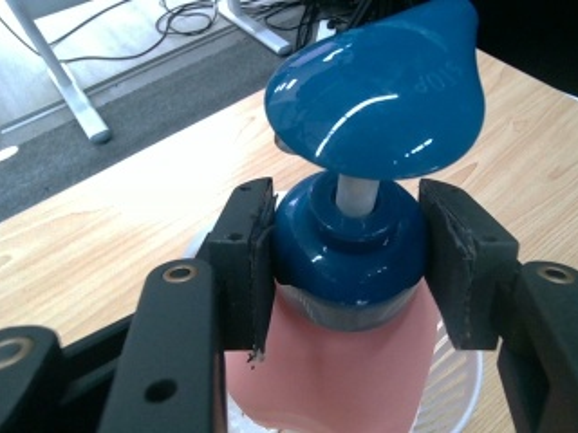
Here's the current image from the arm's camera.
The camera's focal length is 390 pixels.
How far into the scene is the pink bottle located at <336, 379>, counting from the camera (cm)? 9 cm.
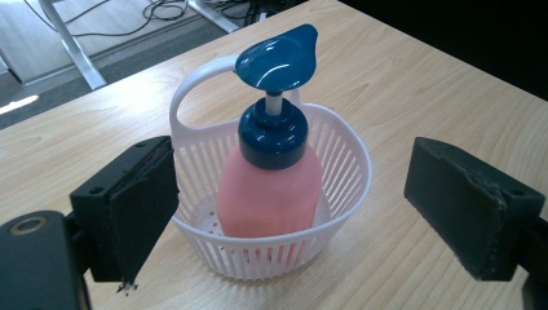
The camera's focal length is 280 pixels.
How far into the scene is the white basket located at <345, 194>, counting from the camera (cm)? 21 cm.
